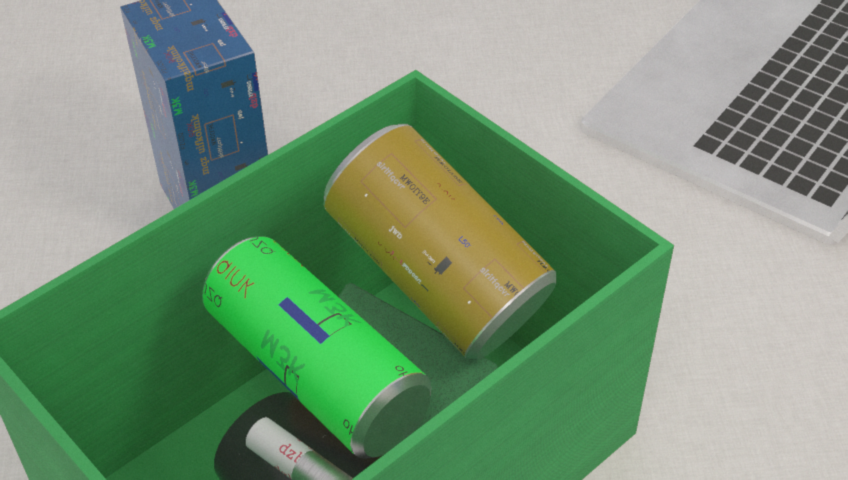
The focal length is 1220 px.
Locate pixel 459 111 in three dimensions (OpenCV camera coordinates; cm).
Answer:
(2.1, -7.5, 71.5)

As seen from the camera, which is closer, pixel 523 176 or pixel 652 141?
pixel 523 176

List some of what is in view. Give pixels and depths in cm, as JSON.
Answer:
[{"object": "box", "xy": [195, 93], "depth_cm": 76.3}]

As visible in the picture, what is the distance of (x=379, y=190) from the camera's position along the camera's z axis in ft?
2.10

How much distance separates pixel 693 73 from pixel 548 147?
0.14 metres

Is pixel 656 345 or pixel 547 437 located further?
pixel 656 345

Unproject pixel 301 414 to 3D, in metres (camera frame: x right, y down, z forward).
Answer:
(-0.067, 0.096, 0.672)

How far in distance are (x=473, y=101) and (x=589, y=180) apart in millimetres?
125

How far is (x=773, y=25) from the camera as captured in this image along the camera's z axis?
40.42 inches

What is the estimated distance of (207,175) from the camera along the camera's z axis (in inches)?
31.98

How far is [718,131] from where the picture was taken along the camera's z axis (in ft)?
3.06

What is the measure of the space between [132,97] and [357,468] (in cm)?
46.7

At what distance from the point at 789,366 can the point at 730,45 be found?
32.5 centimetres

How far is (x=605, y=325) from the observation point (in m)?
0.63

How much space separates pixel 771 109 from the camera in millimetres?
950

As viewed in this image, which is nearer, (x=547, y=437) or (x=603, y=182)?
(x=547, y=437)

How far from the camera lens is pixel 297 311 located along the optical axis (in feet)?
2.05

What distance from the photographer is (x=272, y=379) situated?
786 mm
